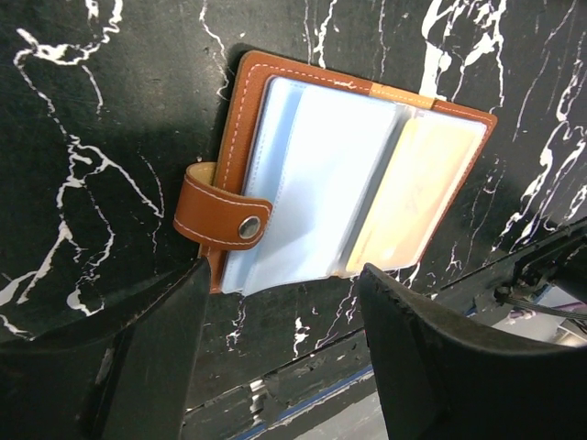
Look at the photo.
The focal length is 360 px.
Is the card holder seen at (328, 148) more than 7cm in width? yep
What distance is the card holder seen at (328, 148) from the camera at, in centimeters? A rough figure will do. Approximately 14cm.
